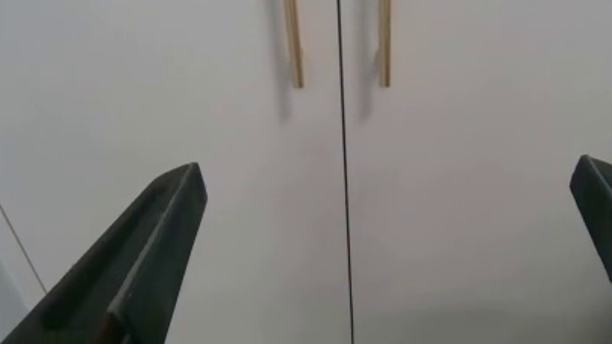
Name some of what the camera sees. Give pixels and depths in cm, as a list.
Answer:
- white cabinet doors (477, 147): 48.4 cm

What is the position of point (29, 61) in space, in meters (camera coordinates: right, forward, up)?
(-0.245, 0.466, 0.098)

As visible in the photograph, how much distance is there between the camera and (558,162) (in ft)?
1.595

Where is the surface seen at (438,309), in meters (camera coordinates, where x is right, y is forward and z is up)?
(0.174, 0.622, -0.180)

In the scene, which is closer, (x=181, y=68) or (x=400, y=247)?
(x=181, y=68)

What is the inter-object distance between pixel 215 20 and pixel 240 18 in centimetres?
2.1

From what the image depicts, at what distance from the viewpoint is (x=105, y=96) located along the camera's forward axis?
0.480m

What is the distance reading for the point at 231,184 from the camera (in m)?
0.527

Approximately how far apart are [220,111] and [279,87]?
63 millimetres

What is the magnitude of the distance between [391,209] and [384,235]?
0.038m

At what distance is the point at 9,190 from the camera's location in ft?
1.792

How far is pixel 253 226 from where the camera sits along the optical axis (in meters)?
0.559

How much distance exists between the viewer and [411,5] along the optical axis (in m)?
0.414

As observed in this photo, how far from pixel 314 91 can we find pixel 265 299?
0.292 meters

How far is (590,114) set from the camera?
45.4 centimetres

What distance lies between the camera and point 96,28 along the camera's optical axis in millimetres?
445

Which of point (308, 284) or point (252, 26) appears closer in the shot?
point (252, 26)
